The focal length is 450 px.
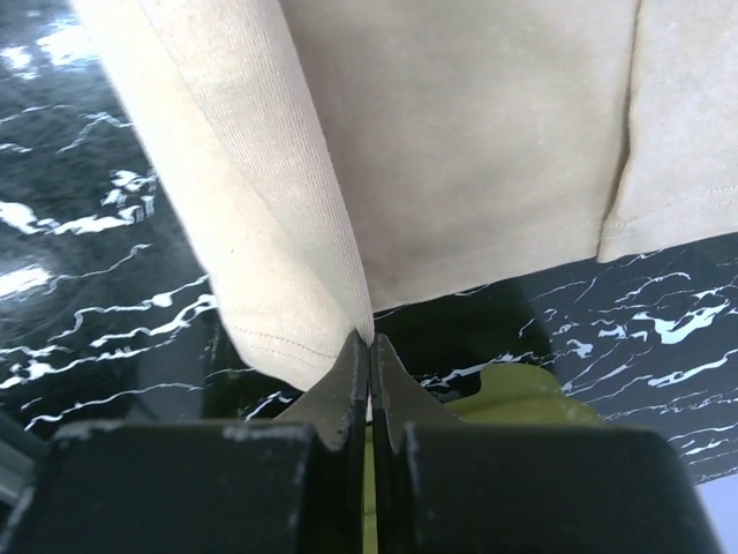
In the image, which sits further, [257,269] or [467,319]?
[467,319]

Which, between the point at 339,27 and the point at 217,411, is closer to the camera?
the point at 339,27

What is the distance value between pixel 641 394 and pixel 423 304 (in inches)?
7.44

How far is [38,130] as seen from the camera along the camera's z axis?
0.448 ft

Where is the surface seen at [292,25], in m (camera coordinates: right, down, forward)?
(-0.023, -0.074, 0.129)

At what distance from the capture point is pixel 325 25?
13.0 cm

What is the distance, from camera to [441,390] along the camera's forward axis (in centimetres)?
25.6

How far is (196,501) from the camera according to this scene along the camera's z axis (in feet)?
0.101

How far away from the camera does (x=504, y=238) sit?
7.58 inches

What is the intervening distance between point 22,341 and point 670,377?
35.7cm

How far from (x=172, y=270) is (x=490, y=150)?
13.0 centimetres

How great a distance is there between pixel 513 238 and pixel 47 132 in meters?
0.172

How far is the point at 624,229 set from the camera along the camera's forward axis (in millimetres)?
190

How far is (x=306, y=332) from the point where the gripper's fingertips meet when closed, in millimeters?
29

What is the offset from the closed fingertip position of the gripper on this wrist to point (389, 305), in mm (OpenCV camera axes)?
(9, -9, 58)

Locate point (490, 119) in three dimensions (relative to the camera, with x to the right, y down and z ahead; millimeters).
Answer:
(41, -57, 157)

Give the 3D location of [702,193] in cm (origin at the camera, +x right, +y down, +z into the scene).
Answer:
(14.2, -3.8, 19.2)

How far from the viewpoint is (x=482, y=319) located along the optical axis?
0.224 meters

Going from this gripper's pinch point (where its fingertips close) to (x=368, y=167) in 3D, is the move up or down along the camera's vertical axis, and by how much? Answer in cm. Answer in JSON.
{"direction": "up", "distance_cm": 6.0}

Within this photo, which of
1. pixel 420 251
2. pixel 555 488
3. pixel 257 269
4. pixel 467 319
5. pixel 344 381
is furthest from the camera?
pixel 467 319

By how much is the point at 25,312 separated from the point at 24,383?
0.152ft

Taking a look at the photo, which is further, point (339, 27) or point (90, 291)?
point (90, 291)

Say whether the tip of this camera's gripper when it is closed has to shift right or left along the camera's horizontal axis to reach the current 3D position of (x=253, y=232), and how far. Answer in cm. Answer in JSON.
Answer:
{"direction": "left", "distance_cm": 3.9}

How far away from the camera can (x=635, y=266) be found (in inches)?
8.60

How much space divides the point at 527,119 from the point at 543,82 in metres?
0.013

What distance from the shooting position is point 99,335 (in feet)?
0.627

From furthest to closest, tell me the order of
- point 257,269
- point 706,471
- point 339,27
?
point 706,471, point 257,269, point 339,27
